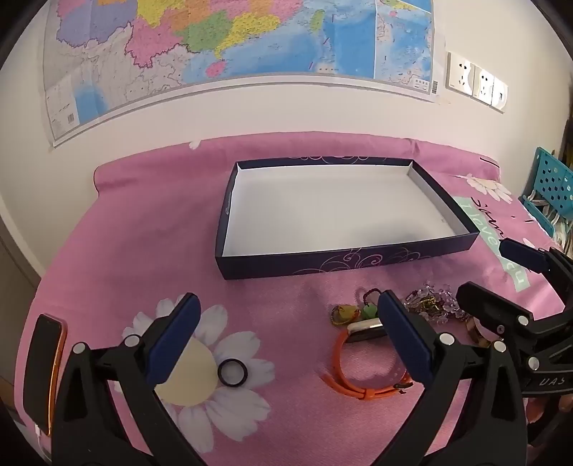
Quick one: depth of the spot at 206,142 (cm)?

36.5 cm.

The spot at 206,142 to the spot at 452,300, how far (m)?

0.439 m.

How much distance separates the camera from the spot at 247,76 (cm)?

30.4 cm.

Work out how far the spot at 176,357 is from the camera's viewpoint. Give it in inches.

2.9 in.

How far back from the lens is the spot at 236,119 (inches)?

14.0 in.

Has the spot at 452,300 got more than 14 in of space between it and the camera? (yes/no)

No.

